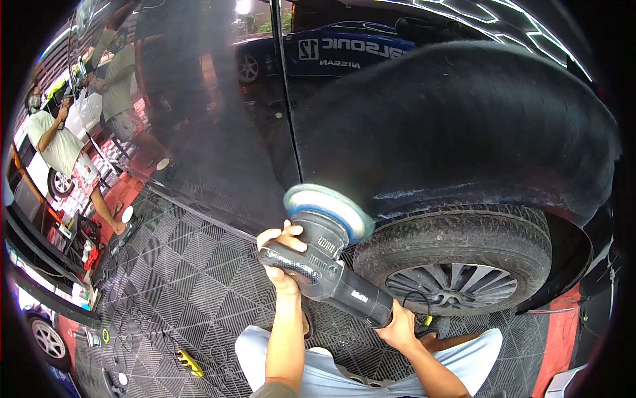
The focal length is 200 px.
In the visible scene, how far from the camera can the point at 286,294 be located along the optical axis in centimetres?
30.7

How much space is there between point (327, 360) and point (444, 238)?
406 mm

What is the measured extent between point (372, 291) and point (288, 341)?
17.5 cm

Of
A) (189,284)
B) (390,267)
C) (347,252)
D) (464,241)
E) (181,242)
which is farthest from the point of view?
(181,242)

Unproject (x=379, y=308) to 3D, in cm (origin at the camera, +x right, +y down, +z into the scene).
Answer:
(11.4, 18.4, 32.4)

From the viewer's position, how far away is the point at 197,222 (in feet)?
3.640

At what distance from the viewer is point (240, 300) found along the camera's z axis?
0.845 metres

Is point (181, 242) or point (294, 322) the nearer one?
point (294, 322)

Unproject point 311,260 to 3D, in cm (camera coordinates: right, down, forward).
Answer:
(-0.8, 7.1, 26.7)

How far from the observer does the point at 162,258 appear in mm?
986

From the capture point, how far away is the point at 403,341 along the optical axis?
1.060ft

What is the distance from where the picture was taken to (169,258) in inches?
38.80

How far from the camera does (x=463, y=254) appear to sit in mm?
311

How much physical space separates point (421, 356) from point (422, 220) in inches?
11.37

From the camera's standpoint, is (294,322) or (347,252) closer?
(294,322)

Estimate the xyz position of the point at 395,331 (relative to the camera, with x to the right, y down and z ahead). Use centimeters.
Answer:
(16.1, 25.4, 33.5)

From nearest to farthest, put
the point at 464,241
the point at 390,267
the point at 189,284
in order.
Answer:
the point at 464,241, the point at 390,267, the point at 189,284

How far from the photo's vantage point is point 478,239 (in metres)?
0.284

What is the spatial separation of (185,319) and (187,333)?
7.8 cm

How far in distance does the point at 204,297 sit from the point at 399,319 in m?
0.936

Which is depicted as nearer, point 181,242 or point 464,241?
point 464,241

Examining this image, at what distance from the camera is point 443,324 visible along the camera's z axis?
0.656 meters

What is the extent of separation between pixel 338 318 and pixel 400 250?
21.37 inches
